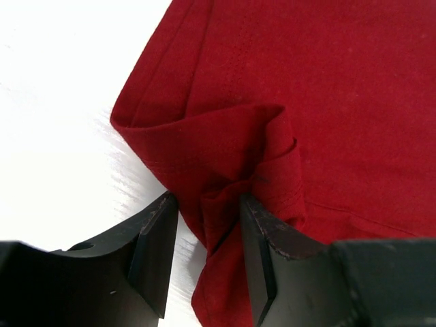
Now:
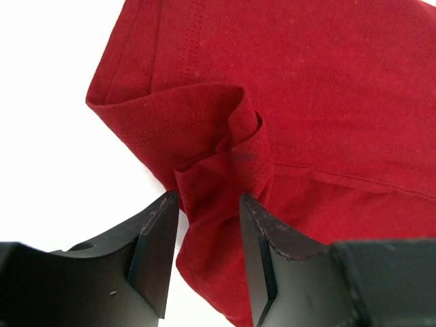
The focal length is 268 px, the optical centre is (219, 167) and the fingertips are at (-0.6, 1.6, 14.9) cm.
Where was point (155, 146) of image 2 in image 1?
[184, 175]
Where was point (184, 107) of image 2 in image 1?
[221, 133]
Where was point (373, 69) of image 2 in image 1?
[430, 111]
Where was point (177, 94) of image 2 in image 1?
[215, 118]
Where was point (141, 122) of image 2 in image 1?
[172, 149]
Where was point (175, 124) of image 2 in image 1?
[210, 152]
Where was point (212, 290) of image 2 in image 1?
out of view
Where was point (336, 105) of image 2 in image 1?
[385, 147]
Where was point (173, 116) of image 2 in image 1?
[208, 144]
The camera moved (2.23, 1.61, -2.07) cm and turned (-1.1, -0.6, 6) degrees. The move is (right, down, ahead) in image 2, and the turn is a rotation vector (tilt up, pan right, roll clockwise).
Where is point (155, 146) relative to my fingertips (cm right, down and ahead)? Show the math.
In image 1: (184, 175)
Lens distortion: small
Corrected for the turn = (184, 175) rotated by (1.1, 0.6, -6) degrees = (188, 173)
Disparity in x = 188 - 155 = 33 px
Pixels from centre = 188 - 219 = -31 px
Depth = (focal length * move right - pixels from centre * move ahead) / disparity = (268 * 2.23 - (-31) * (-2.07)) / 33 = (597.64 - 64.17) / 33 = 533.47 / 33 = 16.2 cm
Right of the camera = (x - centre x) * depth / focal length = (155 - 219) * 16.2 / 268 = -3.9 cm
Down from the camera = (y - centre y) * depth / focal length = (146 - 167) * 16.2 / 268 = -1.3 cm
From the fingertips = (right, down, depth) - fingertips = (-3.9, -1.3, 16.2) - (-0.6, 1.6, 14.9) = (-3.3, -2.9, 1.3) cm
Between the fingers? no
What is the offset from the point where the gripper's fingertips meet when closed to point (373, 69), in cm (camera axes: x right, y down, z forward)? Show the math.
In image 1: (430, 111)
Lens distortion: small
Corrected for the turn = (430, 111) rotated by (1.1, 0.6, -6) degrees = (428, 83)
Disparity in x = 428 - 373 = 55 px
Pixels from centre = 428 - 219 = 209 px
Depth = (focal length * move right - pixels from centre * move ahead) / disparity = (268 * 2.23 - 209 * (-2.07)) / 55 = (597.64 - (-432.63)) / 55 = 1030.27 / 55 = 18.7 cm
Right of the camera: about 10.9 cm
Down from the camera: about -6.9 cm
From the fingertips = (right, down, depth) - fingertips = (10.9, -6.9, 18.7) - (-0.6, 1.6, 14.9) = (11.5, -8.5, 3.8) cm
Between the fingers? no
